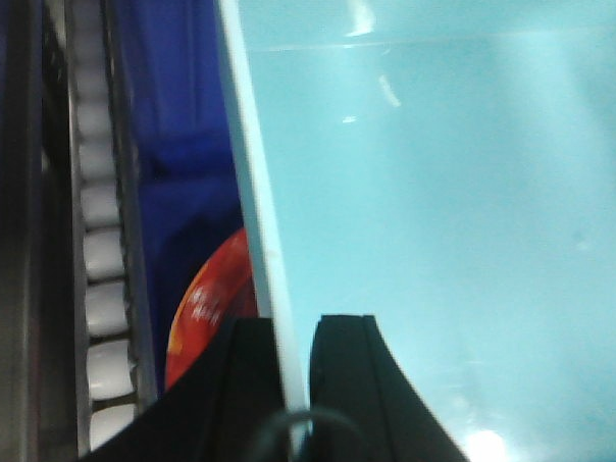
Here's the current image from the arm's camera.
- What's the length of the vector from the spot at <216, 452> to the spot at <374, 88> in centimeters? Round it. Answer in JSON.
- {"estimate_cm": 21}
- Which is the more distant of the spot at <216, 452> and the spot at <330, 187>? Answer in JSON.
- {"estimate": "spot at <330, 187>"}
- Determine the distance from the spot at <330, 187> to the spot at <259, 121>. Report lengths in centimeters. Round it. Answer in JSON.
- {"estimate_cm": 4}
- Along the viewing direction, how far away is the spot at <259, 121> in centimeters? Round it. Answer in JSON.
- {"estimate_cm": 23}
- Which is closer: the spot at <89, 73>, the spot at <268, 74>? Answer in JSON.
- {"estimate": "spot at <268, 74>"}
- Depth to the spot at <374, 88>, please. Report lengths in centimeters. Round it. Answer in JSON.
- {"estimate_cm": 24}
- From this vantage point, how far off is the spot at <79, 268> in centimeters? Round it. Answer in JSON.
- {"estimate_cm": 35}
